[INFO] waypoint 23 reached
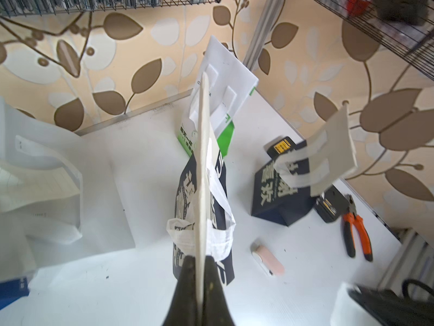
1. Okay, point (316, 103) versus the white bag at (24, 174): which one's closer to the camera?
white bag at (24, 174)
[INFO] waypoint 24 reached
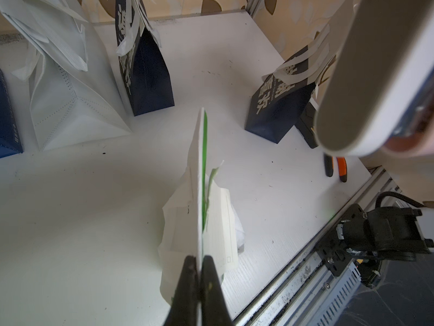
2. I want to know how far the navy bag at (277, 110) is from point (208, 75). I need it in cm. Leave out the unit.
22.4
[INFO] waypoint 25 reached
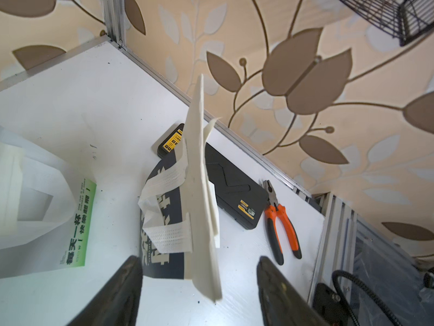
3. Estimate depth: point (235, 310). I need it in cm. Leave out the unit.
31.3
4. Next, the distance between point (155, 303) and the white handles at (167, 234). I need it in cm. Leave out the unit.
17.1
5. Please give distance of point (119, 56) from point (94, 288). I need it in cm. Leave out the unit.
47.0
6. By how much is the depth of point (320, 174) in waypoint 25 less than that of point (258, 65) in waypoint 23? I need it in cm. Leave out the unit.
24.7
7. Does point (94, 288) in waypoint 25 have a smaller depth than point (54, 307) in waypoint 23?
yes
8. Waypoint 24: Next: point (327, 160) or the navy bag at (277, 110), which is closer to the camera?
navy bag at (277, 110)
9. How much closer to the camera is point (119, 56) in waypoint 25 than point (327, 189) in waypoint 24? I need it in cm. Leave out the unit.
7.7
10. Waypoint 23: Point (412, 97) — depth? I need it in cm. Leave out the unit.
47.7
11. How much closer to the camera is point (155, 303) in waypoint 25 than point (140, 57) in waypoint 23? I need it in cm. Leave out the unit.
17.3
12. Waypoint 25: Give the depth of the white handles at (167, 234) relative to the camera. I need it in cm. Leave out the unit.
17.9
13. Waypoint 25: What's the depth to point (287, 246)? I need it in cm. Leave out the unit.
39.8
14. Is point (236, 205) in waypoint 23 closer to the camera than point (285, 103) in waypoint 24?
no
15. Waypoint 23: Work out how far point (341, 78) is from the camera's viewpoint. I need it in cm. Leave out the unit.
56.3
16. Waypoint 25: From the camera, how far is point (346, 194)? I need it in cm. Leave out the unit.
50.4
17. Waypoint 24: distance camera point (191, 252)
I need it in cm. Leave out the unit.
9.2
